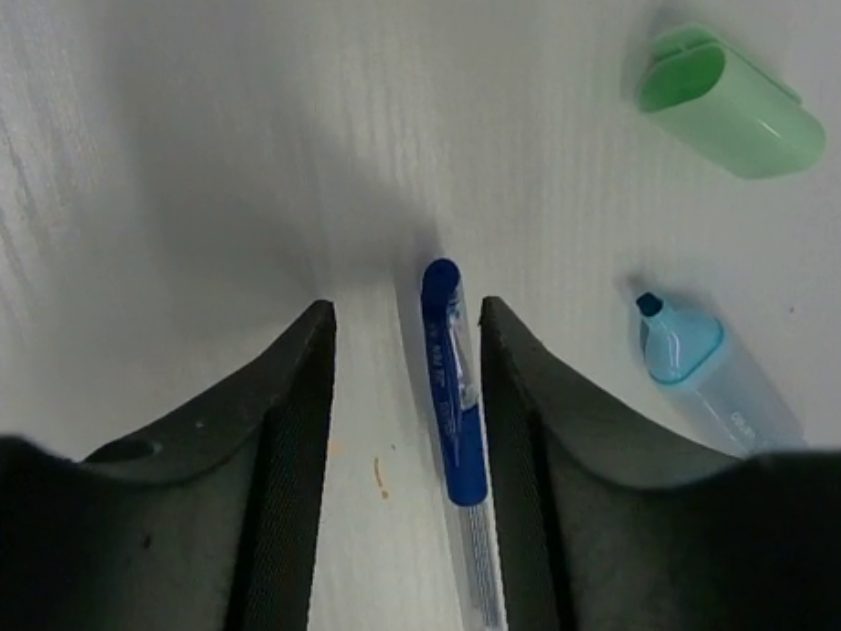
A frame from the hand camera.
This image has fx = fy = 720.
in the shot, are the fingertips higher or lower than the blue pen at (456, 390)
higher
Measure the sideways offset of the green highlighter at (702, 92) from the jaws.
right: 0.062 metres
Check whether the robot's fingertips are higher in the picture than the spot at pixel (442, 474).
yes
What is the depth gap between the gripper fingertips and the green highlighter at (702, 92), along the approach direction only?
0.034 metres
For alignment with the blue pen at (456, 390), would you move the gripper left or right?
right
